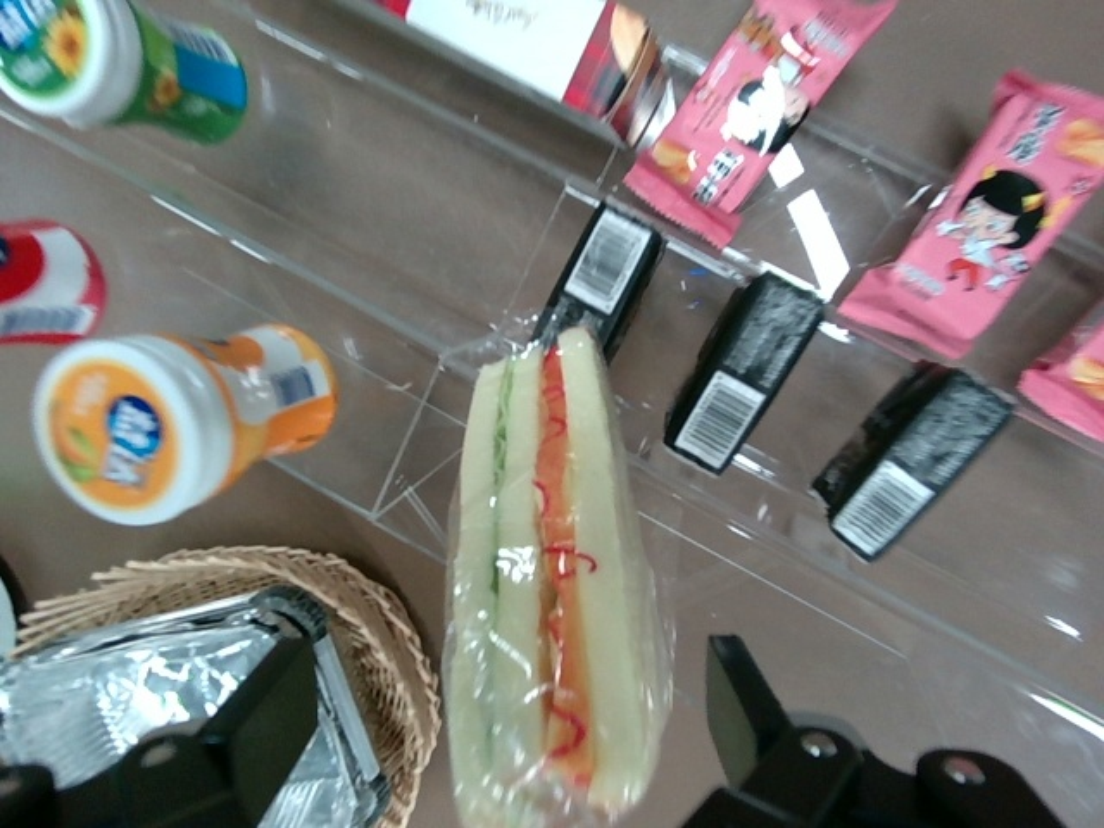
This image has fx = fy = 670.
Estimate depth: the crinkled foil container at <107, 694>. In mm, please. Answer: I'd say 440mm.
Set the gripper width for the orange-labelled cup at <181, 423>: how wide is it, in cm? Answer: The orange-labelled cup at <181, 423>: about 5.0cm.
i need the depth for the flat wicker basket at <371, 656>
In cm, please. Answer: Around 40.7cm.
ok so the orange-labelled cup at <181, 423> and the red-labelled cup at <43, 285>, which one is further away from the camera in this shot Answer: Probably the red-labelled cup.
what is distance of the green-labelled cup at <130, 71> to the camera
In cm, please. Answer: Somewhere near 24.3cm.
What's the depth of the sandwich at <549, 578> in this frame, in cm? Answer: Depth: 18.3cm.
